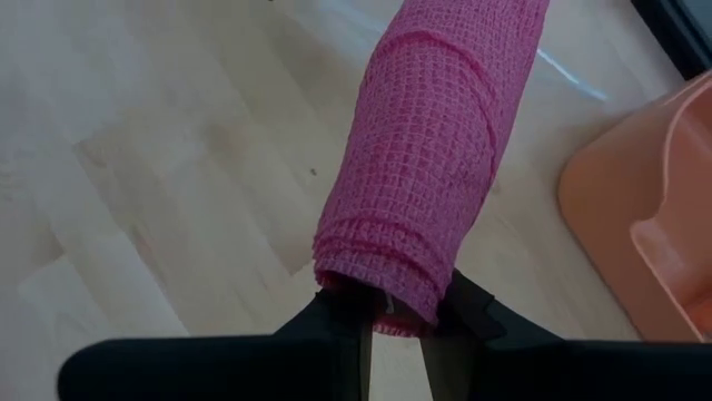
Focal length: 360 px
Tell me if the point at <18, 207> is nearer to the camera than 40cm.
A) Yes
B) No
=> A
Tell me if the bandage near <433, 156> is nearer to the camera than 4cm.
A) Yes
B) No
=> B
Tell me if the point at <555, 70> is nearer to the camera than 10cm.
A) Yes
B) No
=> B
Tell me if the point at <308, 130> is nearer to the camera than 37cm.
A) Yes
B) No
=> A
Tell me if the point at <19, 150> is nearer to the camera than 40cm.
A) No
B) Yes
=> B
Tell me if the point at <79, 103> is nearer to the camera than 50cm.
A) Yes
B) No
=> A
